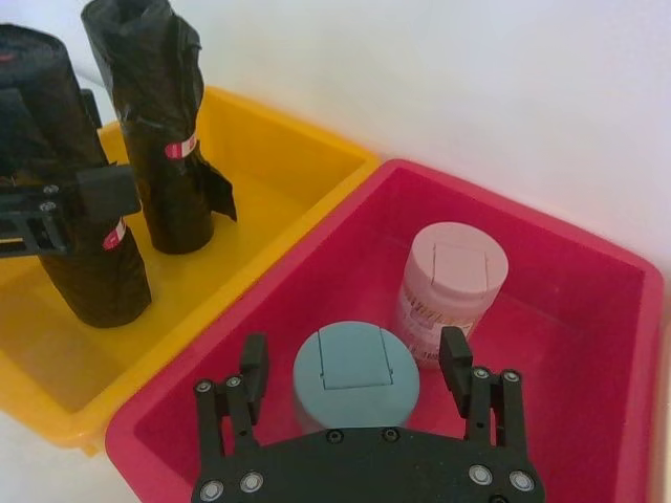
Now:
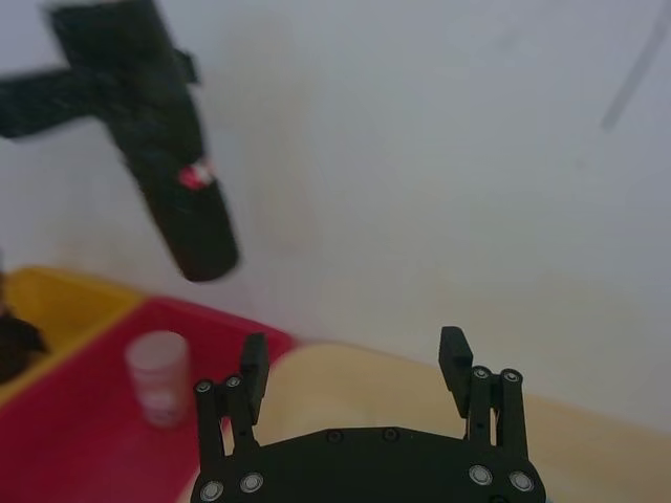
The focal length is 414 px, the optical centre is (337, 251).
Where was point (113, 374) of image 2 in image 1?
[342, 272]
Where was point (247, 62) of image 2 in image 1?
out of view
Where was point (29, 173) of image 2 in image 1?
out of view
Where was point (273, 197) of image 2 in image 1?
out of view
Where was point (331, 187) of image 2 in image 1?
out of view
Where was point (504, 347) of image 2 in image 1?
out of view
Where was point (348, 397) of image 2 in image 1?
out of view
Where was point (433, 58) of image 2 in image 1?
out of view
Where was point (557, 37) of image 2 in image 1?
out of view
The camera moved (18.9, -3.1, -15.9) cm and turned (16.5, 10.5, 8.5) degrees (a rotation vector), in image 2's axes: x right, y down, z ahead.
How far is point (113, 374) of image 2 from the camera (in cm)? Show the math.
Match in image 1: (342, 272)
Lens distortion: small
Without the rotation = (342, 272) rotated by (-16.5, -10.5, -8.5) degrees = (276, 403)
Shift in x = 276 - 113 = 163 px
Pixels from centre = 276 - 337 = -61 px
Depth = (focal length · move right - pixels from centre · move ahead) / shift = (414 · 18.9 - (-61) · (-15.9)) / 163 = (7824.6 - 969.9) / 163 = 6854.7 / 163 = 42.1 cm
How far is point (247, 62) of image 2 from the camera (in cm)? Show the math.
Match in image 1: out of view, so can't triangulate
Depth by eye ≈ 31.9 cm
